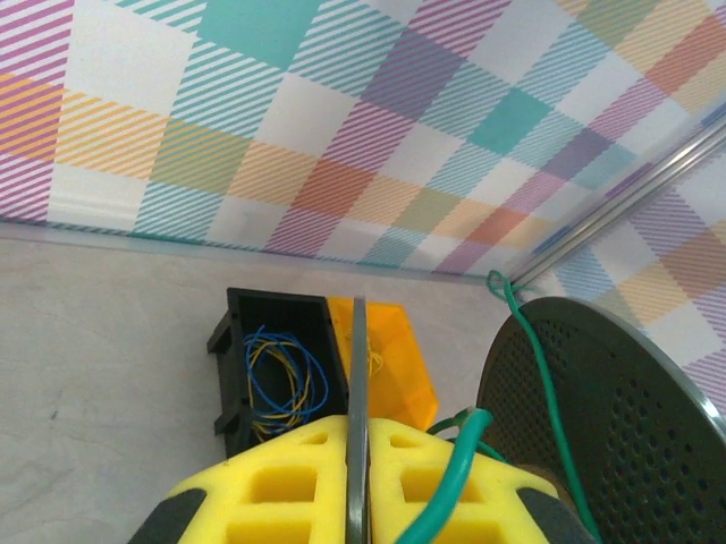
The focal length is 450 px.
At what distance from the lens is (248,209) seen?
0.572 meters

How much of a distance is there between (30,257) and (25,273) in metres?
0.020

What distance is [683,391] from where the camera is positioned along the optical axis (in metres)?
0.088

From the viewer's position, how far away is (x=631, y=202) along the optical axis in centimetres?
81.1

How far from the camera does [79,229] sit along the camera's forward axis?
51.1 cm

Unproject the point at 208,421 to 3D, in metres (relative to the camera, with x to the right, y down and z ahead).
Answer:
(-0.150, 0.150, 0.450)

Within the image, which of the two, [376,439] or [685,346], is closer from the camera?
[376,439]

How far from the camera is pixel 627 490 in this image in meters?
0.101

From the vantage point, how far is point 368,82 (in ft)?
1.535

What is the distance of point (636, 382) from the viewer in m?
0.101

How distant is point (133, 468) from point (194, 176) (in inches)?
11.99

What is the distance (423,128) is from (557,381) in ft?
1.519

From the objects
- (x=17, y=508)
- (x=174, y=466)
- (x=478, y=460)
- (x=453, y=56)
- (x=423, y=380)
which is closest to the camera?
(x=478, y=460)

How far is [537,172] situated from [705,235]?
0.318 m

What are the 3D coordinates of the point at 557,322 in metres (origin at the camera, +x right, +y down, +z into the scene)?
(0.063, 0.015, 0.138)

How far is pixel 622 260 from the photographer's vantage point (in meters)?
0.840

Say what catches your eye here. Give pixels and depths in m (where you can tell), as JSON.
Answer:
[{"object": "black spool", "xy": [613, 431], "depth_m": 0.108}, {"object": "yellow bin", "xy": [397, 368], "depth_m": 0.579}, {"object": "black bin", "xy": [227, 340], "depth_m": 0.467}, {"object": "green cable", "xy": [548, 385]}, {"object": "thin grey strip", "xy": [356, 363], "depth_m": 0.092}]
